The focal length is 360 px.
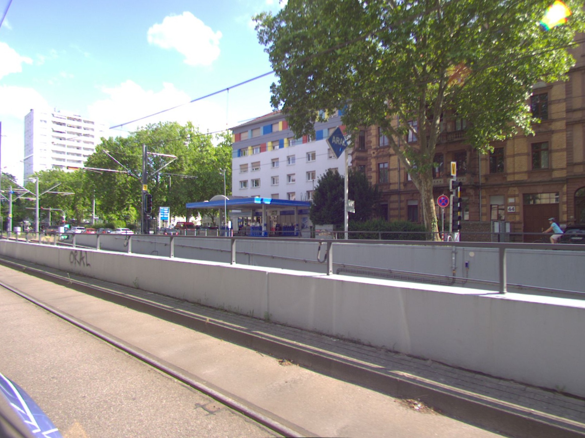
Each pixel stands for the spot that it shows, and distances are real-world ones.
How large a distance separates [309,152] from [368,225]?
26.8 m

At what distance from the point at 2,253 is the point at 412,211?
96.4 ft

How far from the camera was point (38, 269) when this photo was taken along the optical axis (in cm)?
1241

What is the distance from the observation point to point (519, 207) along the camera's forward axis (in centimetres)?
2680

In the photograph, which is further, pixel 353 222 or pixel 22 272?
pixel 353 222

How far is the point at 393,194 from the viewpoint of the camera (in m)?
34.1

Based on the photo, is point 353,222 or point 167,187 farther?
point 167,187

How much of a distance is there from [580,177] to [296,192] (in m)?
36.7

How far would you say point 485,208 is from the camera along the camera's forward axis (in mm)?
28620

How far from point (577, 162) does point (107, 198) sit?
66.4 metres

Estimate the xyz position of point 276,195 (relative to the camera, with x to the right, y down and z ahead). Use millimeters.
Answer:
(-2417, -3669, 58871)

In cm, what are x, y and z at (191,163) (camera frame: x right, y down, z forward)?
(-1888, -1014, 6921)

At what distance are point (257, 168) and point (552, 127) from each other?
44467 mm

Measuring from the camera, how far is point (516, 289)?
9.82m

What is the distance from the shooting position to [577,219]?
24601 mm

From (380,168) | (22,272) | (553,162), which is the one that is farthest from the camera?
(380,168)

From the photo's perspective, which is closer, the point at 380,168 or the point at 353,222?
the point at 353,222

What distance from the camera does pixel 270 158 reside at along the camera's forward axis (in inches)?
2349

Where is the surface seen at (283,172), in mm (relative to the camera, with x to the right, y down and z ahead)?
(-1293, -7205, 57560)

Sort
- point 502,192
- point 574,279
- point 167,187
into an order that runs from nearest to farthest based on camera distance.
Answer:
1. point 574,279
2. point 502,192
3. point 167,187

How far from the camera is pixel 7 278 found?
1153 centimetres

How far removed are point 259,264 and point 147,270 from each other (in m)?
9.76

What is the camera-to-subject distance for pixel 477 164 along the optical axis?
94.5 feet
